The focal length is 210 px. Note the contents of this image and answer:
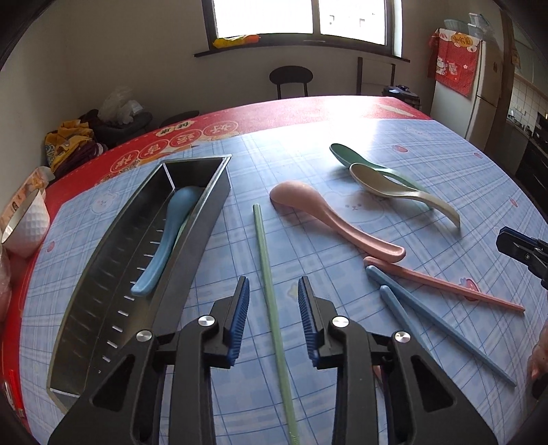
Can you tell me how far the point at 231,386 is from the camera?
0.10 m

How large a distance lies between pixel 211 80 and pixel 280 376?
4.152ft

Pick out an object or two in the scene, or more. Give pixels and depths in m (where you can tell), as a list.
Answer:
- white bowl (24, 223)
- steel utensil tray (103, 274): 0.140 m
- chair (291, 79): 0.972 m
- green chopstick (271, 301): 0.145 m
- pink chopstick (445, 284): 0.127 m
- blue spoon (164, 240): 0.182 m

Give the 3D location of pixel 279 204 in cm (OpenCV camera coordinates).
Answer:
(0.7, -2.3, 21.3)

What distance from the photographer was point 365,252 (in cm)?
16.6

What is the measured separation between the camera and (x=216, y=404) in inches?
3.78

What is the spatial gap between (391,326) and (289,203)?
139 millimetres

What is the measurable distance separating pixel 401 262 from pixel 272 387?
0.459 ft

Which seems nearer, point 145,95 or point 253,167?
point 253,167

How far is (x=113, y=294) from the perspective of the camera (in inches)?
5.91

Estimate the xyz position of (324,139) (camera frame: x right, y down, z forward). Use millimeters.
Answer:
(83, -141, 309)

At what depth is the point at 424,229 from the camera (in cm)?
17.5

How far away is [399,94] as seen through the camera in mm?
915

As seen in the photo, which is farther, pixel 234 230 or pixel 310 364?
pixel 234 230

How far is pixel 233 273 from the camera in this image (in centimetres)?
16.4

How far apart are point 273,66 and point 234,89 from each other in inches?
10.65

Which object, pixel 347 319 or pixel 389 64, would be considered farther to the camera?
pixel 389 64

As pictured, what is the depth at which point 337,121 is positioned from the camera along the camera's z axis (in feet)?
1.20
